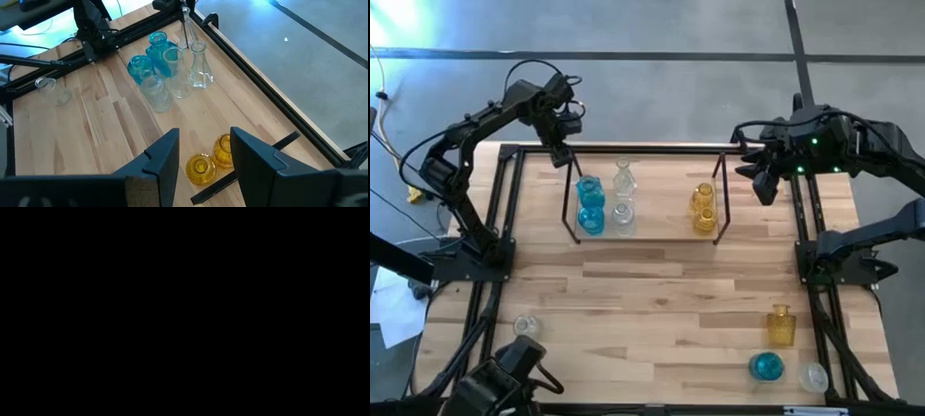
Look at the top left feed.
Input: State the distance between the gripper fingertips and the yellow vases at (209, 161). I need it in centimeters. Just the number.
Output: 24.8
